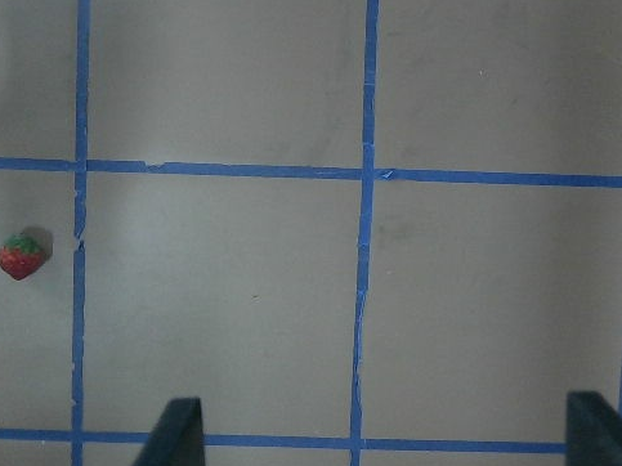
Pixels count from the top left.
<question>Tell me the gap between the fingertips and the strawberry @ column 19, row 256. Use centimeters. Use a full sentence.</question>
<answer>The strawberry @ column 19, row 256 lies roughly 41.6cm from the fingertips.</answer>
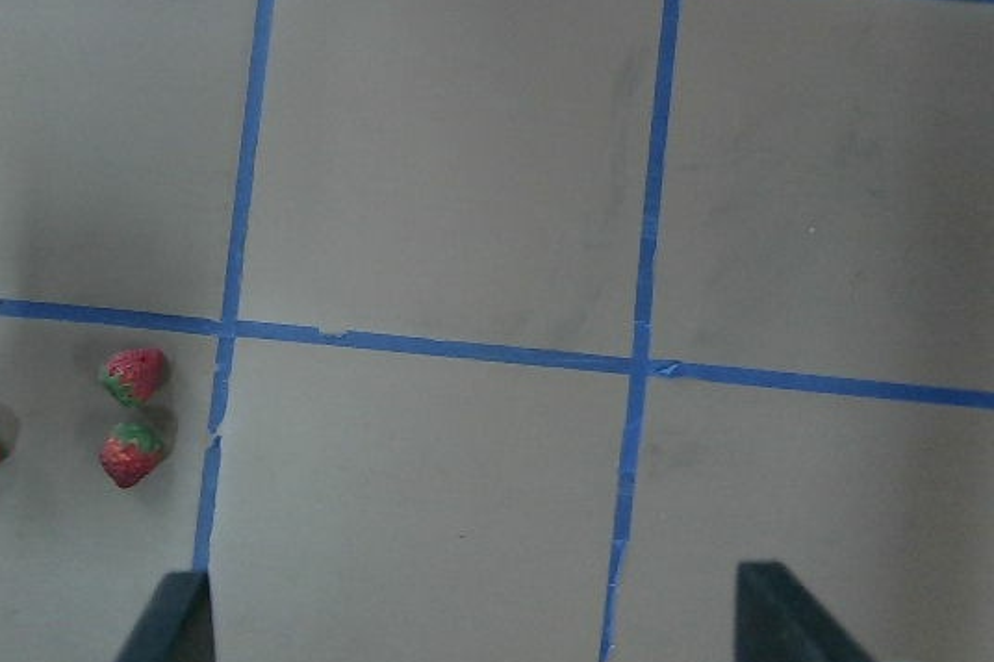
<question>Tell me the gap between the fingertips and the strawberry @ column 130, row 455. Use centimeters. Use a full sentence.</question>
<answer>The strawberry @ column 130, row 455 lies roughly 36.0cm from the fingertips.</answer>
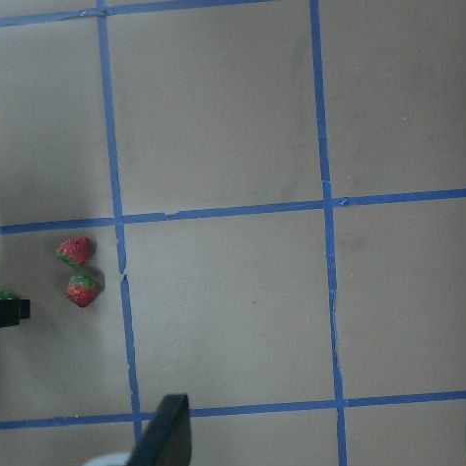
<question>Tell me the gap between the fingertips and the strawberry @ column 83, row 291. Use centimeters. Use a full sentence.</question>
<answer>The strawberry @ column 83, row 291 lies roughly 42.4cm from the fingertips.</answer>
